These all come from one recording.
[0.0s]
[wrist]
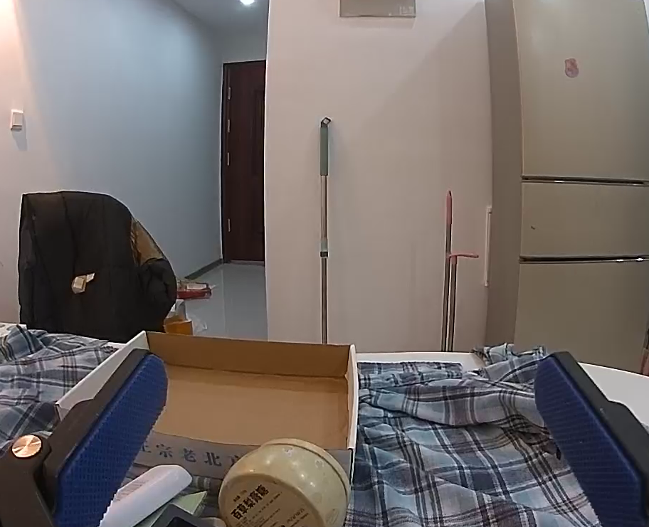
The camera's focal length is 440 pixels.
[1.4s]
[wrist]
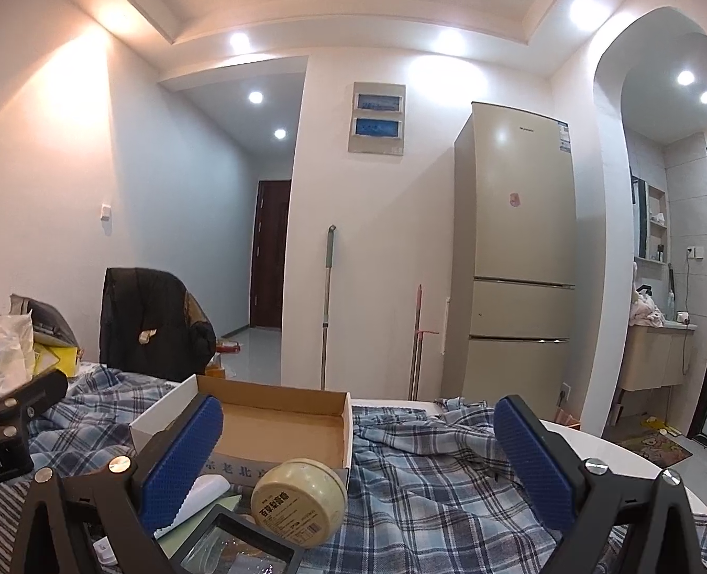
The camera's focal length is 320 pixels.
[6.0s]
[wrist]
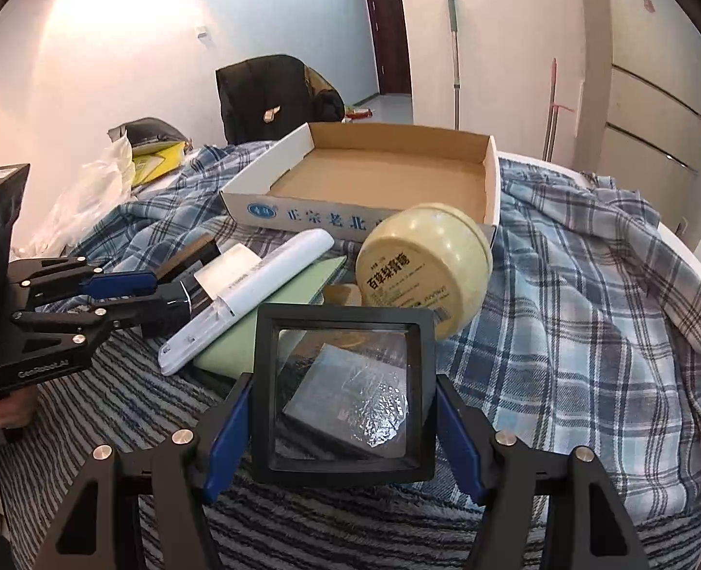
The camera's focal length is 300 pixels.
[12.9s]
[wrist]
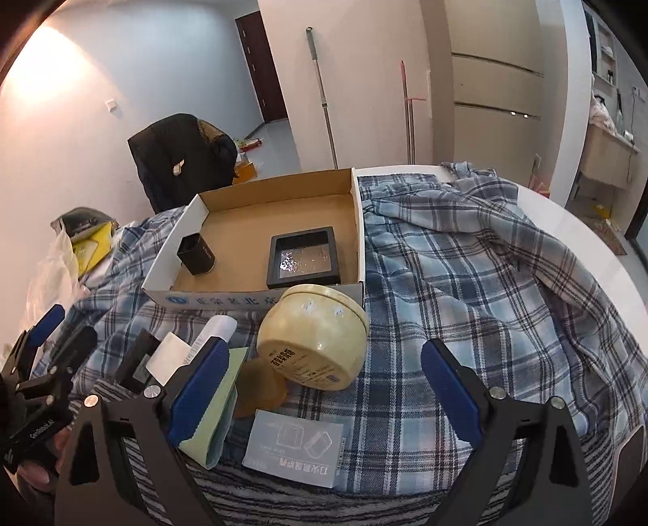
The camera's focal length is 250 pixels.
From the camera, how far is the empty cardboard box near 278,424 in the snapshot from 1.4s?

1.3 feet

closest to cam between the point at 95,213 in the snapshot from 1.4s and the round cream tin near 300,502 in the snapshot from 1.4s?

the round cream tin near 300,502 in the snapshot from 1.4s

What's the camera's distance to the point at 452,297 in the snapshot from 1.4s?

5.5 feet

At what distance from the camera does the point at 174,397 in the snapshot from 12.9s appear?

0.2 feet

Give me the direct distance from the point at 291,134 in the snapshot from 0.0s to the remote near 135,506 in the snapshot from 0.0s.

5.6 feet

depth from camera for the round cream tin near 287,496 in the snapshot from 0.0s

0.7 feet

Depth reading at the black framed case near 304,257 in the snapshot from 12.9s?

0.9 feet

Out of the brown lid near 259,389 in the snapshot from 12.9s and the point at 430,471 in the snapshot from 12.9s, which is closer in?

the point at 430,471 in the snapshot from 12.9s

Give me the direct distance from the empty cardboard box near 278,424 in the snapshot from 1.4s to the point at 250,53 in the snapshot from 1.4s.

8.0 feet

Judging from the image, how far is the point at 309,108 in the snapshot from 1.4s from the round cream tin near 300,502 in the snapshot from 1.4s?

6.7 feet

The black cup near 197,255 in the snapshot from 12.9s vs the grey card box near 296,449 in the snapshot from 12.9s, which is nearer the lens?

the grey card box

